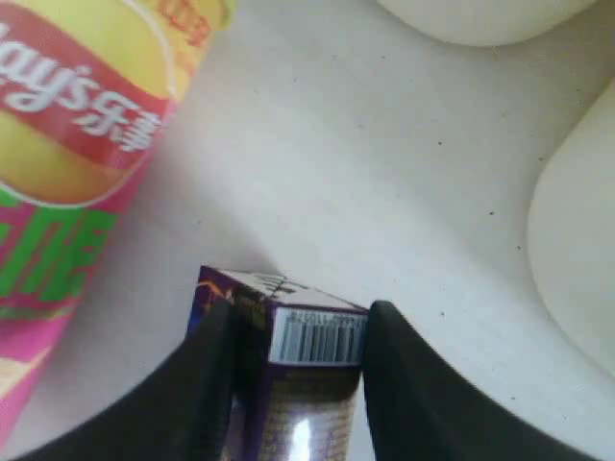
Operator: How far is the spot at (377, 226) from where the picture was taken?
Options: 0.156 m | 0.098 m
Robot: 0.156 m
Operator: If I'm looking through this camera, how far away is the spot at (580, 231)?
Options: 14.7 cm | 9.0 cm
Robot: 14.7 cm
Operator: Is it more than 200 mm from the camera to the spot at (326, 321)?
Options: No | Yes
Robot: No
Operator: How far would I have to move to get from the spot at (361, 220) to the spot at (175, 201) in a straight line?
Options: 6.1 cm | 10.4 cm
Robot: 6.1 cm
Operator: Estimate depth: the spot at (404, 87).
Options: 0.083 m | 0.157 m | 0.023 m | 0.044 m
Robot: 0.157 m
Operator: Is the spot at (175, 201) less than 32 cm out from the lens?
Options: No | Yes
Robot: Yes
